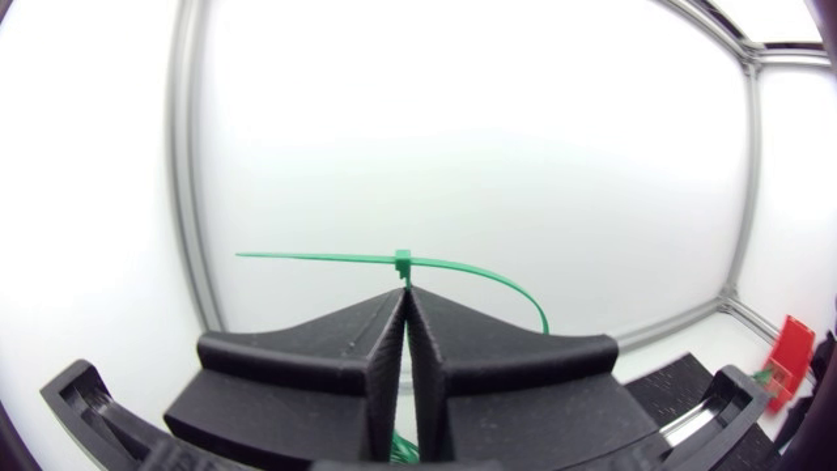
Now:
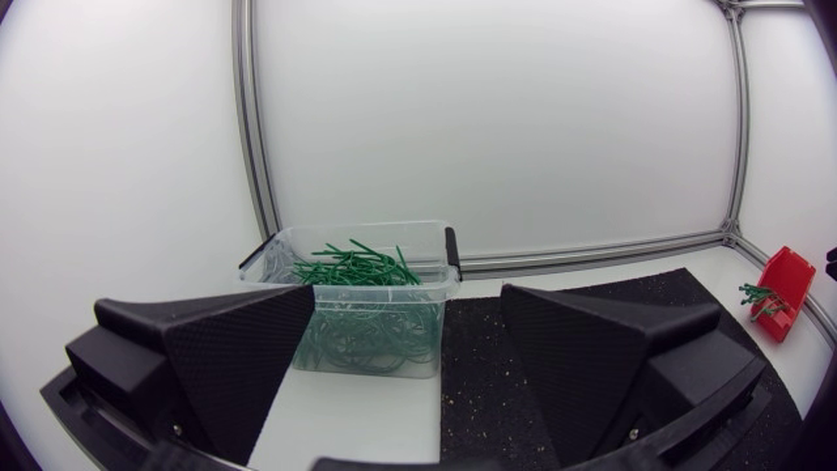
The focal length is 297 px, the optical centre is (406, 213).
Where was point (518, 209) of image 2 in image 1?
[520, 314]
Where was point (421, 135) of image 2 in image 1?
[406, 224]
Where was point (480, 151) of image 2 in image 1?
[482, 247]
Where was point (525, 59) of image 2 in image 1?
[549, 127]
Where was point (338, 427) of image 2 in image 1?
out of view
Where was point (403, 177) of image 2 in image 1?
[378, 277]
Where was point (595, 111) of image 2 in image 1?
[620, 194]
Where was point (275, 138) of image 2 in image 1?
[212, 207]
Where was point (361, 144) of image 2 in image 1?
[324, 230]
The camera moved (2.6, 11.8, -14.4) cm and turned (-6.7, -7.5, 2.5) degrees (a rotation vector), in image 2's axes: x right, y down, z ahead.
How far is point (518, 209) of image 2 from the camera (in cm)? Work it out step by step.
Same point in image 1: (520, 314)
Lens distortion: too large to triangulate
Estimated depth ≈ 59.6 cm
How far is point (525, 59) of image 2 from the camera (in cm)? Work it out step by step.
Same point in image 1: (549, 127)
Lens distortion: too large to triangulate
Estimated depth ≈ 49.1 cm
